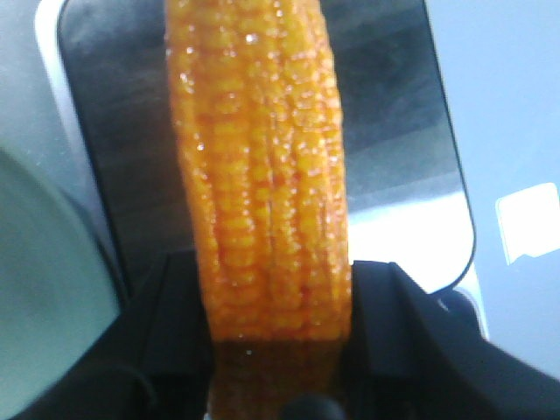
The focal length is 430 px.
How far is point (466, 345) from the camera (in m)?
0.075
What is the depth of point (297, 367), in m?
0.094
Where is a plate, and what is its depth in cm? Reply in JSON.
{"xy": [59, 302], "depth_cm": 14.8}
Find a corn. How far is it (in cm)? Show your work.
Position in the image: (255, 102)
Edges: (183, 177), (343, 169)
Size in pixels = sqrt((343 - 183)**2 + (177 - 169)**2) = 160 px
True size ~ 3.4 cm
Depth = focal length * true size / size in pixels = 430 * 3.4 / 160 = 9.1 cm
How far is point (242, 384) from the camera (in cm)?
9.3
